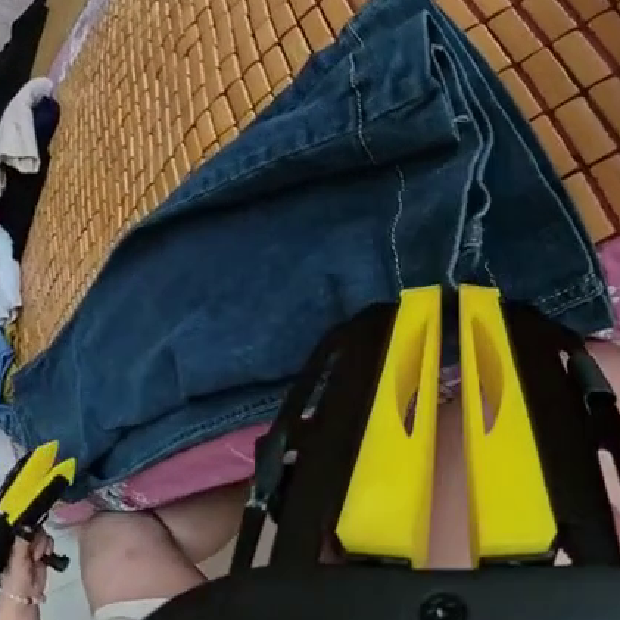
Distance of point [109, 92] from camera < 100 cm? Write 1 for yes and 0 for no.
1
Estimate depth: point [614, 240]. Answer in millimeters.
176 mm.
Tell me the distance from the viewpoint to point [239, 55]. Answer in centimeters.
38.3 cm.
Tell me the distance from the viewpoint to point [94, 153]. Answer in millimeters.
653 mm.
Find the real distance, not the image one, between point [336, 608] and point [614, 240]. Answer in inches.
8.6 in.
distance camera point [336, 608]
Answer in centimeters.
4.8 cm.
